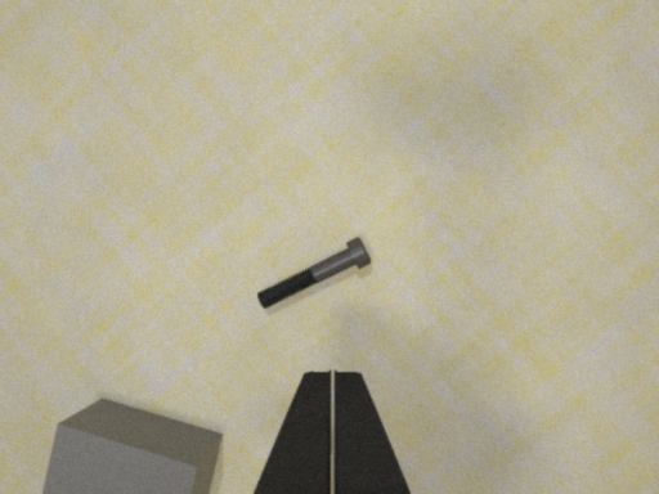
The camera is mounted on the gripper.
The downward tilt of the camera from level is 84 deg.
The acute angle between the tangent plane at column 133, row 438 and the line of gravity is 0 deg.
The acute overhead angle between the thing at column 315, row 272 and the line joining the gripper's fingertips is 27 deg.
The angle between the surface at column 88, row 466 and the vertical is 90 deg.
